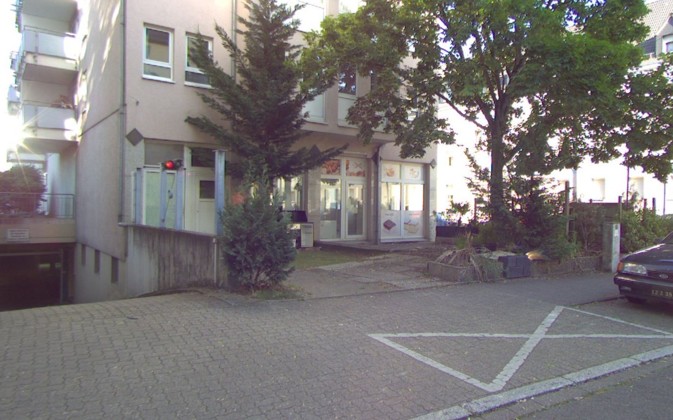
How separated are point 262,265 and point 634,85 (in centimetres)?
1026

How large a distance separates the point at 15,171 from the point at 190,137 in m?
16.1

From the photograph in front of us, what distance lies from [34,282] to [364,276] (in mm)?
26094

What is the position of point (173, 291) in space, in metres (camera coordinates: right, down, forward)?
(-2.95, 1.43, 9.11)

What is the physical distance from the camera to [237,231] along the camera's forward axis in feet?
25.1

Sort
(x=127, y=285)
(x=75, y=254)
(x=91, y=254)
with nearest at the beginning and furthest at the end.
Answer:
(x=127, y=285) < (x=91, y=254) < (x=75, y=254)

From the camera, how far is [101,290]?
53.2ft

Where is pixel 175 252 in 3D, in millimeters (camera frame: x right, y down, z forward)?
(-3202, 808, 10027)

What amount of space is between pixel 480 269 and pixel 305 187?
872 centimetres

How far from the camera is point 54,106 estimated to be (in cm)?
1936

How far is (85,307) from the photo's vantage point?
16569 mm

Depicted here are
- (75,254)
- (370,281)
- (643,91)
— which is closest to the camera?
(370,281)

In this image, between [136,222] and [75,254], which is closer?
[136,222]

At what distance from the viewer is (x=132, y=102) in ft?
44.3

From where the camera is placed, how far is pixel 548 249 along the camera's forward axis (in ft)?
33.4

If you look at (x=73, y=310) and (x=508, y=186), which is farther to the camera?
(x=73, y=310)

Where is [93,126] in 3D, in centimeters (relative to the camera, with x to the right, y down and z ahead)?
(-839, -277, 1736)

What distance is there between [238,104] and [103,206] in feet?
21.6

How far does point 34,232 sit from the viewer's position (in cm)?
1979

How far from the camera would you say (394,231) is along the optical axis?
765 inches

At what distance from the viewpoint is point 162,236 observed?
10.8m

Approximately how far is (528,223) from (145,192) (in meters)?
10.1

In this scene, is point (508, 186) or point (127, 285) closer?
point (508, 186)
